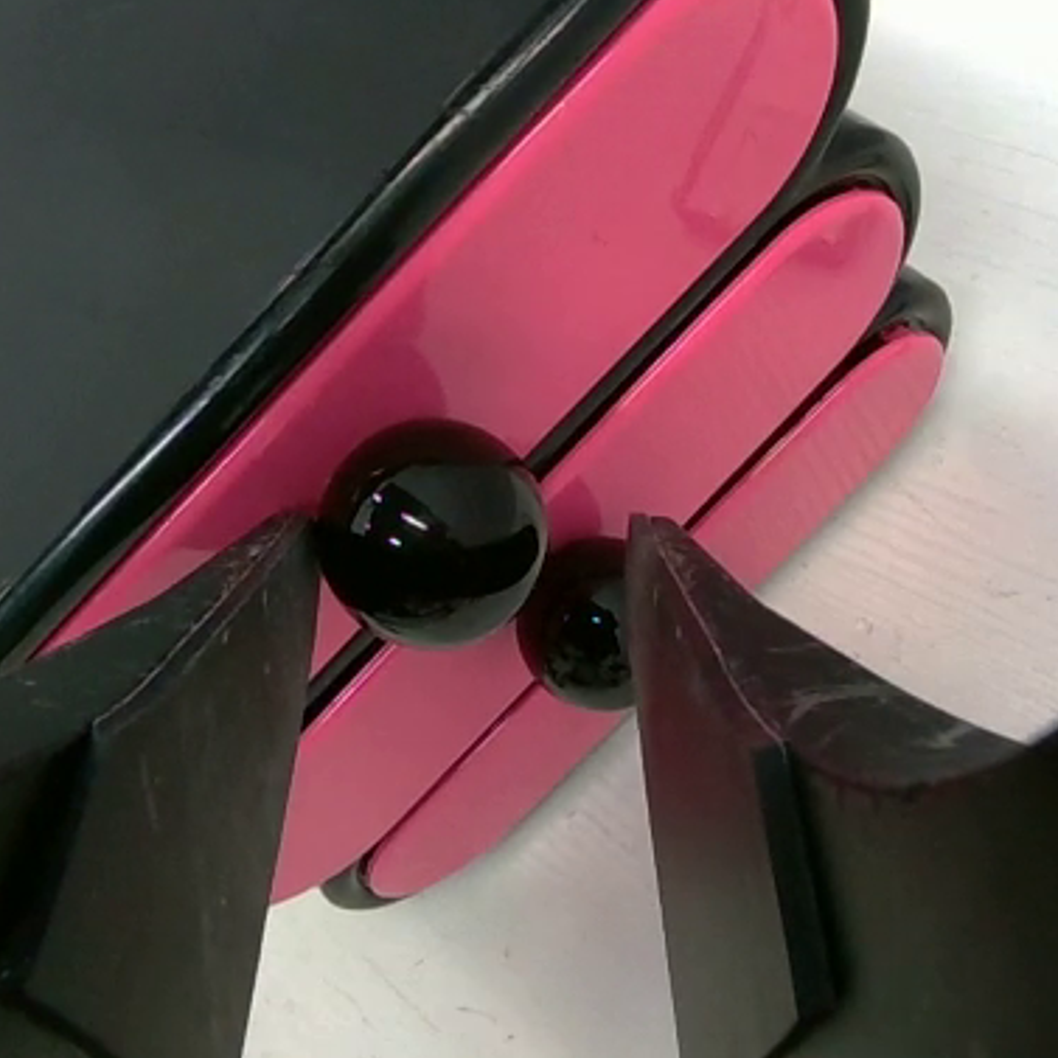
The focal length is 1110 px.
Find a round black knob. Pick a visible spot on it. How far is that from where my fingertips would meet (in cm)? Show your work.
Where the fingertips would meet: at (469, 539), depth ≈ 14.9 cm
Round black knob: at (433, 531), depth ≈ 14.1 cm
Forward = object depth - fingertip depth = 14.1 - 14.9 = -0.8 cm
Right of the fingertips ≈ -0.4 cm
Down from the fingertips ≈ -0.2 cm
Distance = √(forward² + right² + down²) = √((-0.8)² + (-0.4)² + (-0.2)²) = 0.9 cm
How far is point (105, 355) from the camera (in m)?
0.144
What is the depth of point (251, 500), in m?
0.142
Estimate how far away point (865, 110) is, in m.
0.316
